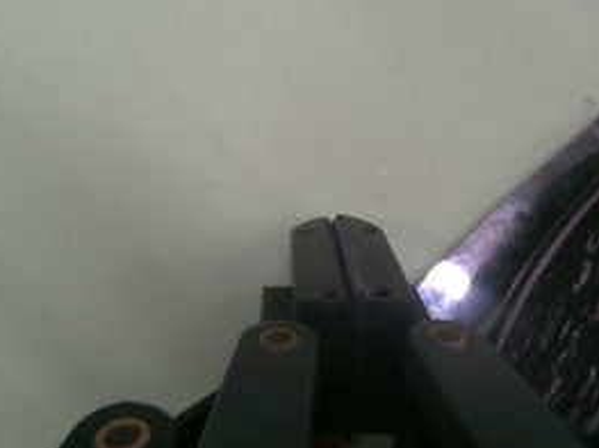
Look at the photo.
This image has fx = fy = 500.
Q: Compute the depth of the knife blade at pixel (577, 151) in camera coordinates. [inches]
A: 4.4 in.
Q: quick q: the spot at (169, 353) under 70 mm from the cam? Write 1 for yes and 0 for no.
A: 0
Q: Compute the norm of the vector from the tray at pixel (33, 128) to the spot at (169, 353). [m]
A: 0.065 m.
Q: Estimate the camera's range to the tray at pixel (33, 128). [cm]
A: 12.1 cm.
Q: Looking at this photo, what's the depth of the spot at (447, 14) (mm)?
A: 118 mm.
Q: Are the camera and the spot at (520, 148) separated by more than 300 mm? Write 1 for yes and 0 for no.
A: 0
